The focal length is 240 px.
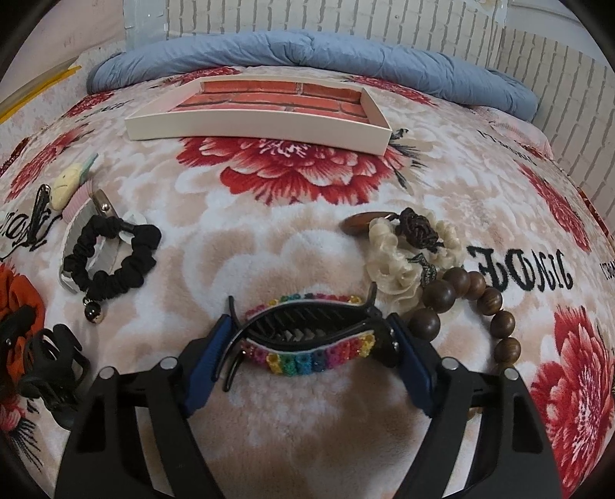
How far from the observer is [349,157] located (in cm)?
23.8

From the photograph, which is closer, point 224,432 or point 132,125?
point 224,432

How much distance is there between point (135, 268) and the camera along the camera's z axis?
11.1 centimetres

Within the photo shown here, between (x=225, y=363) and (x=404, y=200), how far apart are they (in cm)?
19.2

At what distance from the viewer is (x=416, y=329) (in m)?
0.10

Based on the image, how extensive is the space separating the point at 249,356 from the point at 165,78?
3.048ft

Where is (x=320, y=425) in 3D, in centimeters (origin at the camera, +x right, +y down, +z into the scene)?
(0.5, 7.4, 8.1)

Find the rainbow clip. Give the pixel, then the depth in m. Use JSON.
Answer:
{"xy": [308, 338], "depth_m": 0.103}

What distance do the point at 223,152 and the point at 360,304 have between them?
199 millimetres

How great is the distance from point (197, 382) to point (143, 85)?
38.05 inches

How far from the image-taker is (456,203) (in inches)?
8.26

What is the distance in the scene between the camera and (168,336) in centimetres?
10.2

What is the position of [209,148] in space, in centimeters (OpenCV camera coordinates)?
(-10.6, -11.1, 22.1)

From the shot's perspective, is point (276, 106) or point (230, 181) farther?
point (276, 106)

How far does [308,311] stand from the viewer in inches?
4.23

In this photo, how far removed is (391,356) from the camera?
92mm

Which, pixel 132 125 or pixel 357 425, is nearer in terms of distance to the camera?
pixel 357 425

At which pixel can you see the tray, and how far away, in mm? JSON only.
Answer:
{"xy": [246, 127], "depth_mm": 223}

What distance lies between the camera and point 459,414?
0.146 ft
